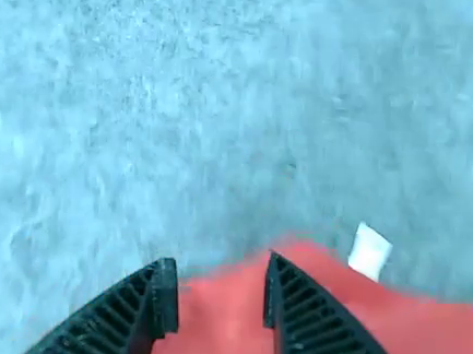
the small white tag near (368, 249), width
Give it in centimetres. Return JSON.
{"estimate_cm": 1.3}

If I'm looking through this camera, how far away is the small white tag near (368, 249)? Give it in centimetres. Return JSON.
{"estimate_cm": 17.3}

